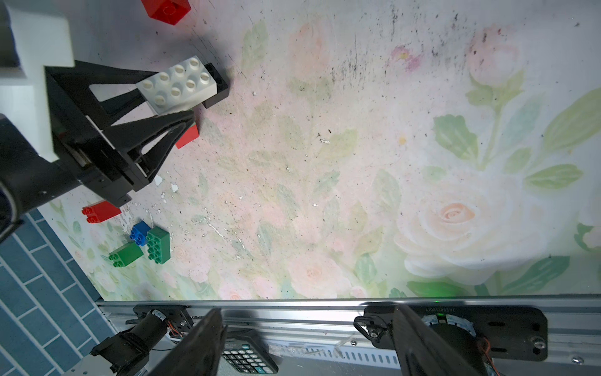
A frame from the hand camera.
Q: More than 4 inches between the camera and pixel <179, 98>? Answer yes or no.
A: Yes.
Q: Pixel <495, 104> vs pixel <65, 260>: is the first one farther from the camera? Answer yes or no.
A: No.
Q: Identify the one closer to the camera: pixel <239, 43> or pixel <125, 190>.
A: Pixel <125, 190>.
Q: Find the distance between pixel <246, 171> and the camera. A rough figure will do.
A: 12 inches.
